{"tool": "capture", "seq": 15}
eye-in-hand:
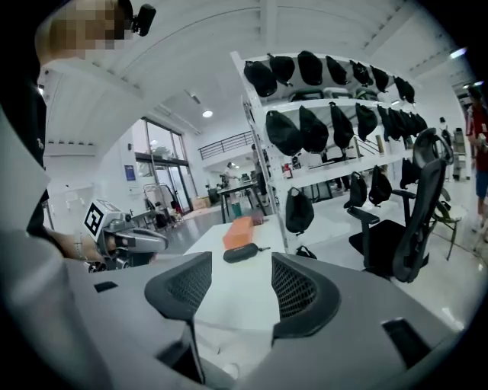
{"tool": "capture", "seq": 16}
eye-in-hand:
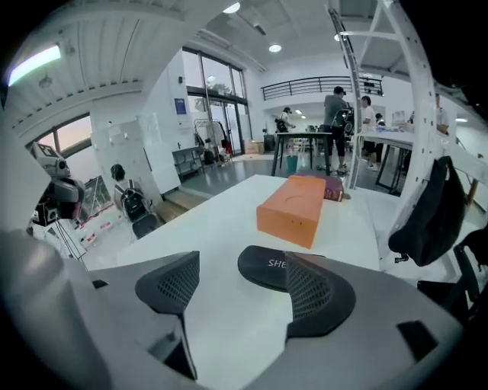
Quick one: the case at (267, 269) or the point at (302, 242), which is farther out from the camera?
It would be the point at (302, 242).

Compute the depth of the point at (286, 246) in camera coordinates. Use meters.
I'd estimate 0.252 m.

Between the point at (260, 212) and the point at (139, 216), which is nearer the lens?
The point at (260, 212), it seems.

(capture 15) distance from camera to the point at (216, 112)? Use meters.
Roughly 4.663 m.

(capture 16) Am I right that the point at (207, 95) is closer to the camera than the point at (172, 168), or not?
no

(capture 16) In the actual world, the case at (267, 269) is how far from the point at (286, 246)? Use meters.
That's roughly 0.108 m.

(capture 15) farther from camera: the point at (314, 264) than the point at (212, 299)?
no

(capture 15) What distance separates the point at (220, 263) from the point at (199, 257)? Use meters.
Somewhere around 0.489 m.

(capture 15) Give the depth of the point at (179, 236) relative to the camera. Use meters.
Somewhere near 2.436 m.

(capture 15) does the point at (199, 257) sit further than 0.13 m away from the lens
no

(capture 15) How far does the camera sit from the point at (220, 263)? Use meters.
Roughly 0.497 m from the viewpoint.

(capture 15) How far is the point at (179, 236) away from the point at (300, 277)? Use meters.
Roughly 2.975 m in a straight line.

